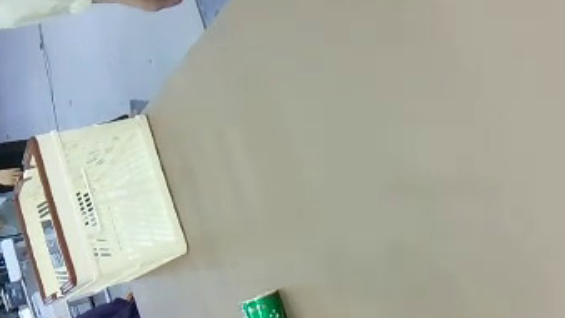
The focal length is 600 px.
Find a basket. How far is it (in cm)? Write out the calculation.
Location: (100, 172)
Edges: (76, 129), (118, 282)
Apparent size = √((118 − 76)² + (282 − 129)²) = 159 px
Physical size ≈ 26.4 cm
Depth = focal length × physical size ÷ apparent size = 600 × 26.4 ÷ 159 = 99.6 cm
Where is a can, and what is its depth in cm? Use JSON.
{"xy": [264, 312], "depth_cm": 75.0}
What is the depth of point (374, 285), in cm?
60.7
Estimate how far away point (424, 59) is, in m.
0.483
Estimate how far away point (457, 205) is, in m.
0.489
